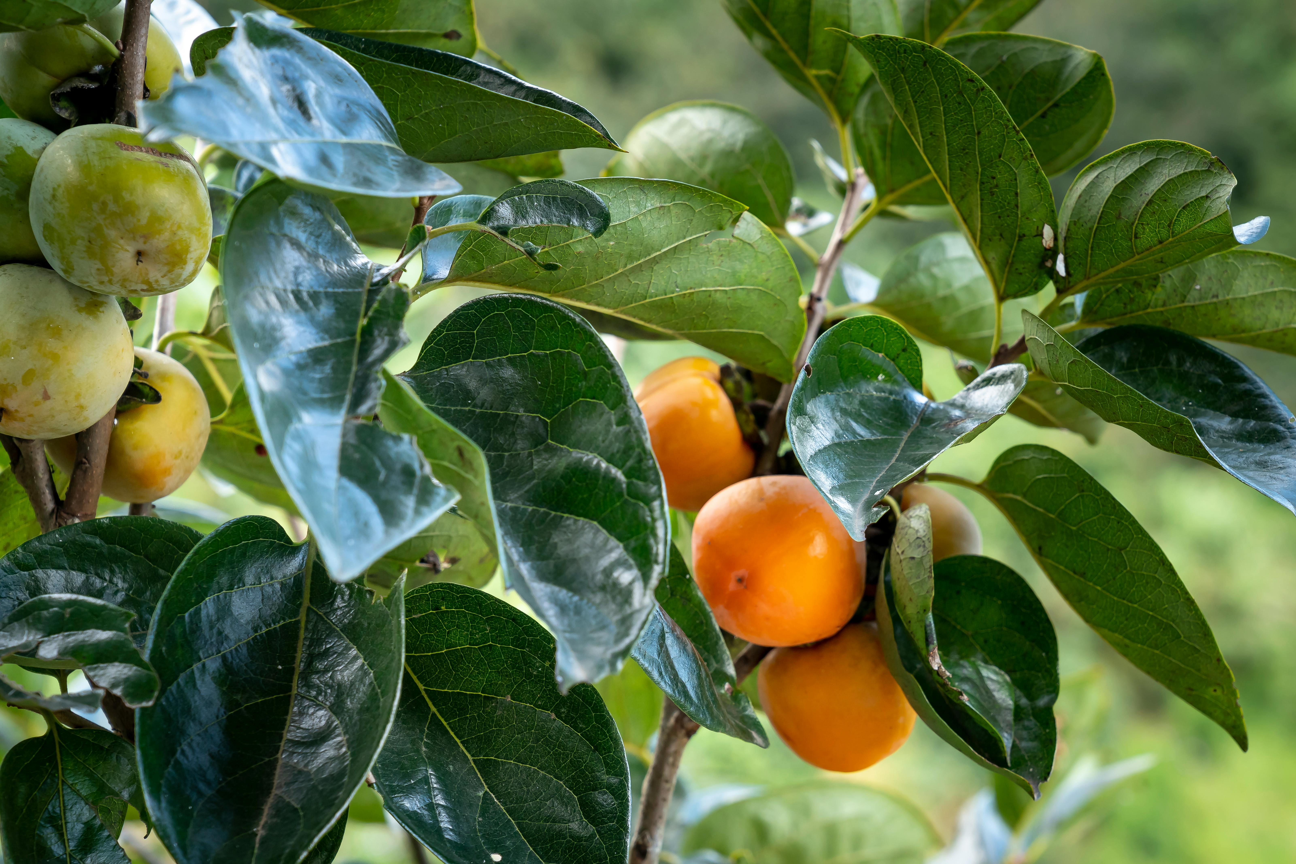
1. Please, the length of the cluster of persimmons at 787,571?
188 millimetres
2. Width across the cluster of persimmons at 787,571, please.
108 millimetres
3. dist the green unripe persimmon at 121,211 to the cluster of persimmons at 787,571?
263 millimetres
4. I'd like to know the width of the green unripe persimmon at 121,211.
58 millimetres
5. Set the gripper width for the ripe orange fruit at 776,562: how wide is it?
64 millimetres
